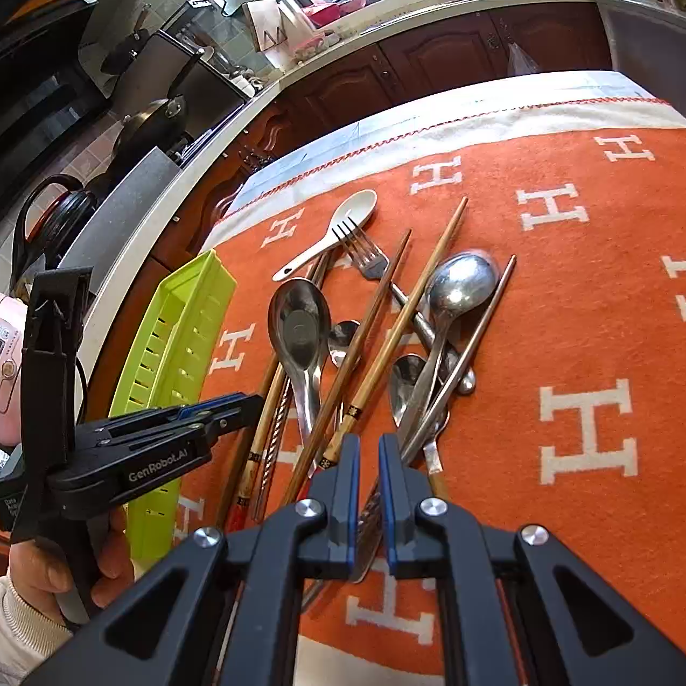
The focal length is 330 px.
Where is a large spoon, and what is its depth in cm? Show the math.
Position in the image: (299, 313)
Opposite edges: (299, 278), (299, 431)
Size in the image = 431 - 278 = 153 px
True size ≈ 9.5 cm
Depth = focal length · true size / size in the image = 330 · 9.5 / 153 = 20.5 cm
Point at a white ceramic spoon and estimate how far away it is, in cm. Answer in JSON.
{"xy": [358, 205], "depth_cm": 26.4}
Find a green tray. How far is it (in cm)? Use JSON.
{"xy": [164, 371], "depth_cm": 23.2}
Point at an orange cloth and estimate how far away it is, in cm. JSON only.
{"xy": [588, 313], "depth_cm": 14.0}
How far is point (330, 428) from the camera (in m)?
0.176
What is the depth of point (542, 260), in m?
0.167
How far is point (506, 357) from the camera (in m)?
0.154
